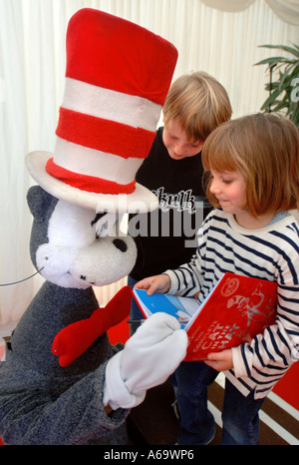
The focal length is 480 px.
Question: Which of the white costume glove and the red bow tie is at the greater distance from the camera? Answer in a sentence.
Answer: I think the red bow tie.

Question: How long is the tall striped top hat at its longest point, in inches? Tell me briefly.
Answer: Best guess, 12.7 inches.

Question: What depth would a depth sensor at the camera report for the open book, in inches? Tell me briefly.
Answer: About 34.5 inches from the camera.

